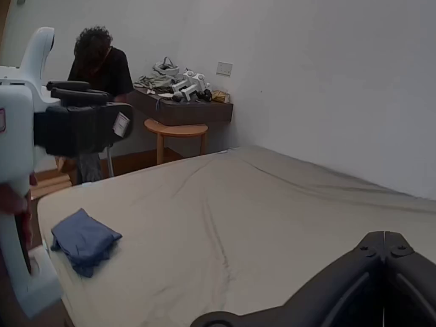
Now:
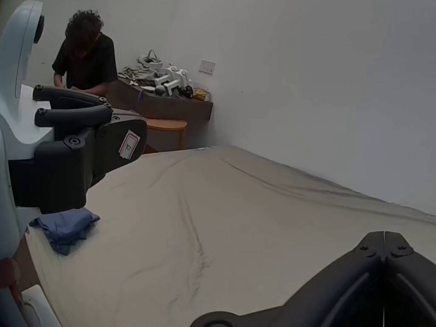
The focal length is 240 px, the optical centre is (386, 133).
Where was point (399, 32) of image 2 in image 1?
[419, 20]
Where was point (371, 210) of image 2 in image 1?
[398, 206]
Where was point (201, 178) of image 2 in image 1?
[224, 184]
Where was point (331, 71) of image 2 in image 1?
[351, 64]
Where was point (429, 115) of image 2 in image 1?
out of view
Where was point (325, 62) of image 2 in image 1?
[344, 56]
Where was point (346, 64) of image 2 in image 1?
[366, 56]
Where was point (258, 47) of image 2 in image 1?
[274, 45]
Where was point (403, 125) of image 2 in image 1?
[429, 117]
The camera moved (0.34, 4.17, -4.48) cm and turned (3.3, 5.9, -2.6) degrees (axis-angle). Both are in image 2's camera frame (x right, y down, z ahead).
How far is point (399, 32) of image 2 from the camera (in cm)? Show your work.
Same point in image 1: (419, 20)
Lens distortion: too large to triangulate
Estimated depth ≈ 144.1 cm
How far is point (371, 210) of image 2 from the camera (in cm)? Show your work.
Same point in image 1: (398, 206)
Lens distortion: small
Without the rotation = (398, 206) rotated by (-3.3, -5.9, 2.6) degrees = (370, 221)
Parallax in y = 221 − 210 = 11 px
Pixels from centre = 221 − 133 = 88 px
Depth = (focal length × move down − pixels from centre × move ahead) / parallax = (240 × 4.17 − 88 × (-4.48)) / 11 = (1000.8 − (-394.24)) / 11 = 1395.04 / 11 = 126.8 cm
